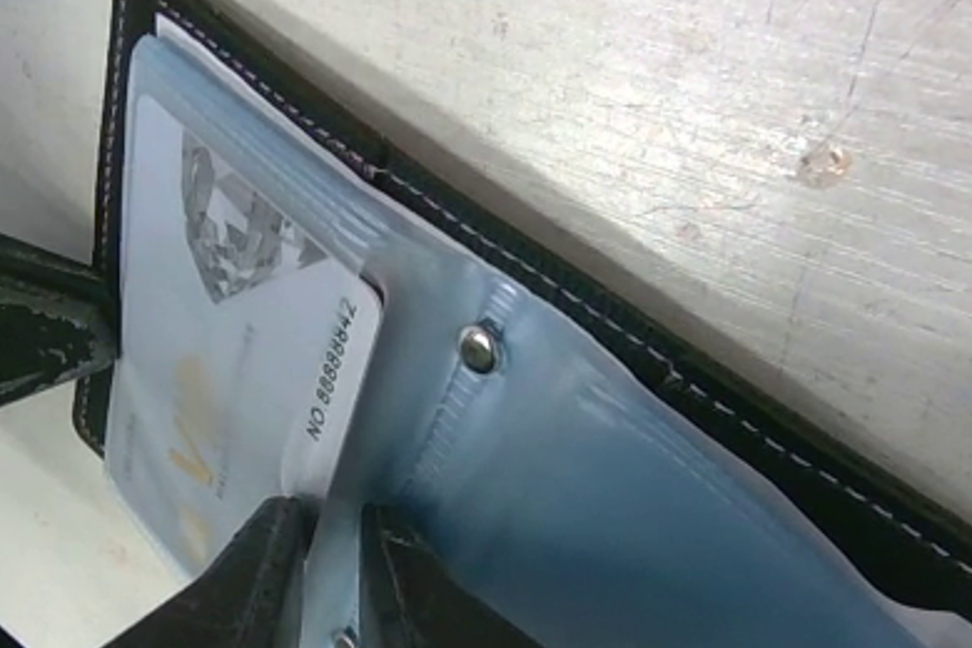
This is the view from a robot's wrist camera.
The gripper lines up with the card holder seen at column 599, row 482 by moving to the right.
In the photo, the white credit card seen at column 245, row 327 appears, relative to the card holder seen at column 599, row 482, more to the left.
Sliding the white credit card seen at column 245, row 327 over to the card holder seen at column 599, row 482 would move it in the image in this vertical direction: down.
